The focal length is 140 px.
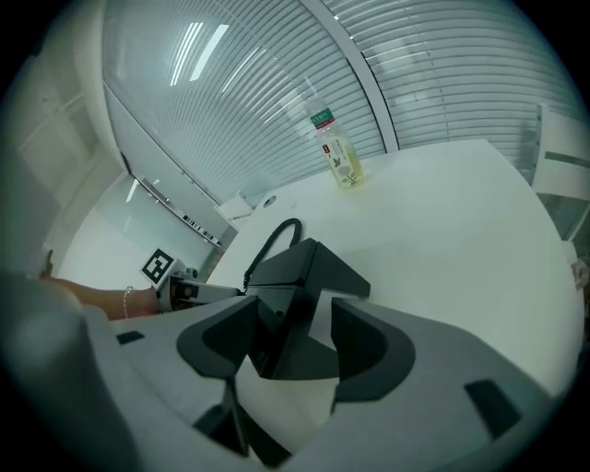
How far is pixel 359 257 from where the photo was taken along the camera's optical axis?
19.1 cm

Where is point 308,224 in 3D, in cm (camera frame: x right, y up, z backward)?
(2.8, 2.0, -30.9)

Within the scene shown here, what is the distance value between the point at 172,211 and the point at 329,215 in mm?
3115

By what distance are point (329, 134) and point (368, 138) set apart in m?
0.194

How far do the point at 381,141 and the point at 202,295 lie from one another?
535 millimetres

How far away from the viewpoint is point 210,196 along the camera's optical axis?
93.2 centimetres

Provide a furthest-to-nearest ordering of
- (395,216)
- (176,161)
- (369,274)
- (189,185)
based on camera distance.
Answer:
(189,185) → (176,161) → (395,216) → (369,274)

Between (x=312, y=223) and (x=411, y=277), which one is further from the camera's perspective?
(x=312, y=223)

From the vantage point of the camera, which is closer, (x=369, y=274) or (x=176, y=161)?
(x=369, y=274)

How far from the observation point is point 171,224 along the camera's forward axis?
84.64 inches

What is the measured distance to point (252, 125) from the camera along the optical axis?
41.3cm

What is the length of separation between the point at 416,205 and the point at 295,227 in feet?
0.772

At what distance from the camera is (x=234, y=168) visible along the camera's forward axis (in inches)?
24.39

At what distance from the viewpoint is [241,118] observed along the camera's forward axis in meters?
0.396

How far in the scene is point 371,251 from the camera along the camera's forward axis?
0.609 feet

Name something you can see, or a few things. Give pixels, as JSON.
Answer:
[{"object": "phone", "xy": [295, 287]}]

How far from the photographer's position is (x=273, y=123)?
38.8cm

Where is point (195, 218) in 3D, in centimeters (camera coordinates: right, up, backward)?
(-125.0, 17.9, -152.4)
